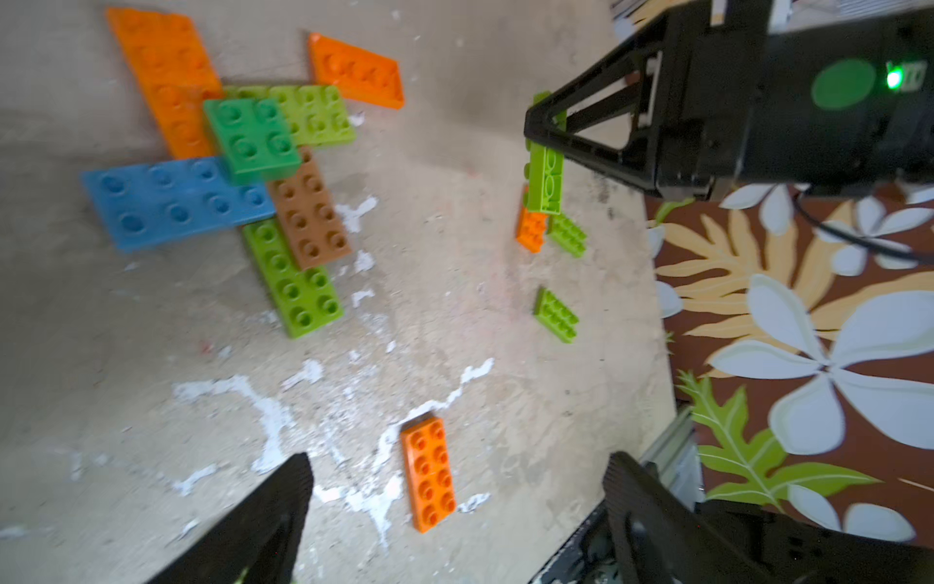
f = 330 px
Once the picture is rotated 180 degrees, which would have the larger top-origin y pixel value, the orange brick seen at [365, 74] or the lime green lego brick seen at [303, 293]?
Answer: the orange brick
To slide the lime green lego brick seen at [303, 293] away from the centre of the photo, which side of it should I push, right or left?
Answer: right
